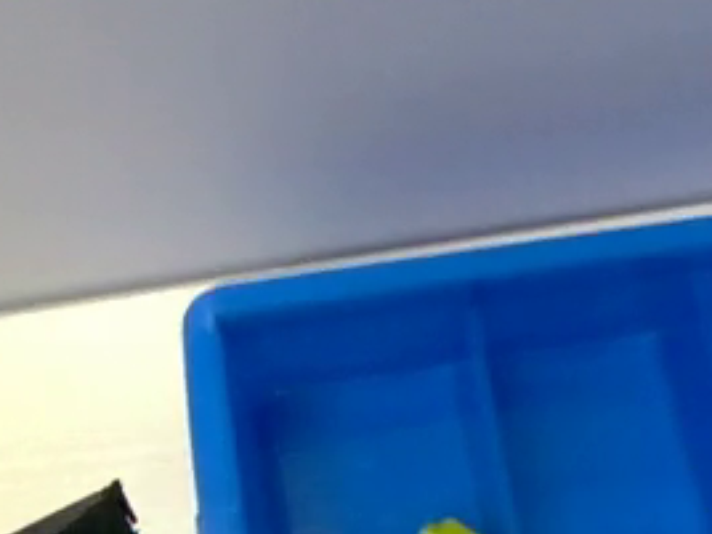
I'd like the distance from the camera to the spot at (423, 144). I need it in centimetres.
37 cm
What's the camera's distance to the spot at (700, 14)? I need it in centimetres.
33 cm
Please report the distance between the lens and the spot at (479, 516). I need it in centimetres.
37 cm
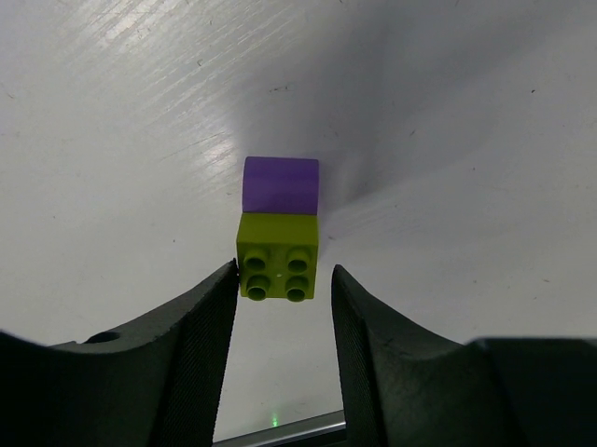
I'd like the distance from the camera to the spot at (512, 271). I need it in centimetres.
20 cm
What's the camera's distance to the spot at (350, 72)? I need it in centimetres.
14 cm
Please report the distance between the lens and the spot at (309, 381). I need it in centimetres.
27 cm
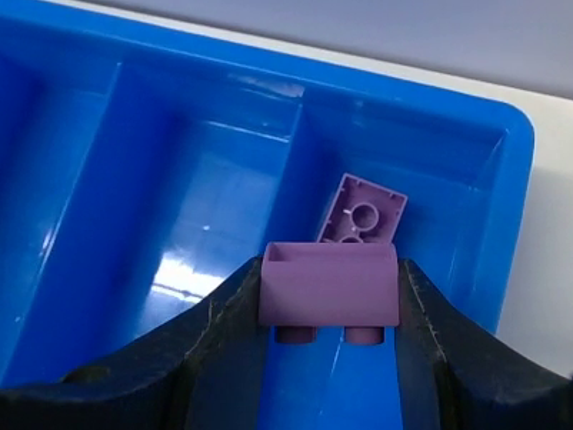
I'd like the distance from the camera to the spot at (242, 390). I need it in centimetres.
11 cm
What's the camera's distance to the spot at (179, 196)? I need it in centimetres.
30 cm
Please report the distance between the lens and the spot at (312, 237). I need it in centimetres.
27 cm
